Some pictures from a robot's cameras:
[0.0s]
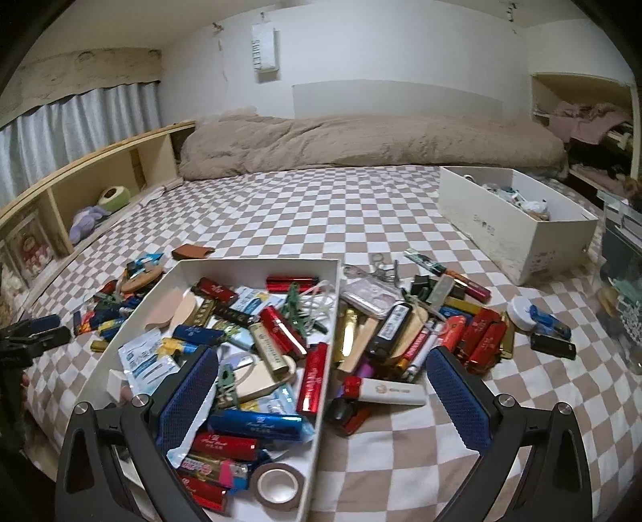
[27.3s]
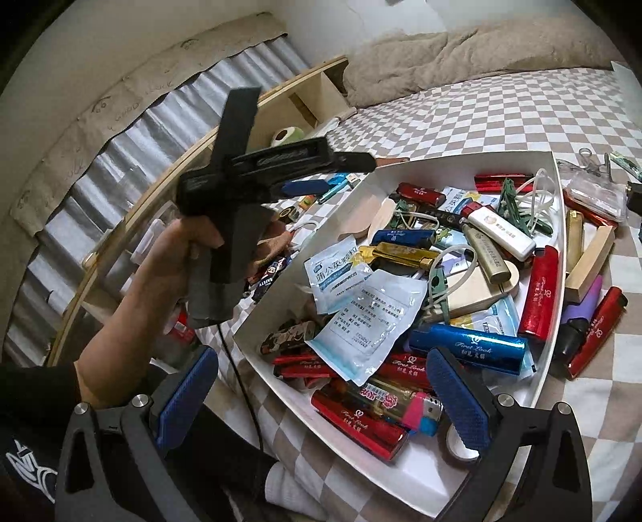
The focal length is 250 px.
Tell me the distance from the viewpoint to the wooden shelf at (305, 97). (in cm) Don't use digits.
One hundred eight centimetres
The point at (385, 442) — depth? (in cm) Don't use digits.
Twelve centimetres
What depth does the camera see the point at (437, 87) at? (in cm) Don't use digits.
Sixty-five centimetres
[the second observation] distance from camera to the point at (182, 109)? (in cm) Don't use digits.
Eighty-two centimetres
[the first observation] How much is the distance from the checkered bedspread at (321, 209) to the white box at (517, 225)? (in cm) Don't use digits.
Forty-four centimetres
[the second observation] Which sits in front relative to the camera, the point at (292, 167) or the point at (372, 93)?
The point at (292, 167)
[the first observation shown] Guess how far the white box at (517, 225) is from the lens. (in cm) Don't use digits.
Twenty-nine centimetres
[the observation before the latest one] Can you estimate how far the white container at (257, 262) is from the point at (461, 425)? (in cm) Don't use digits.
Thirty-two centimetres
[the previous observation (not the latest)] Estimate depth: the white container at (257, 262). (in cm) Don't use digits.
Thirty-five centimetres
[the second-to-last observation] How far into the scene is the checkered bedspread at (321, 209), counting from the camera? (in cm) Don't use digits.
Sixty centimetres
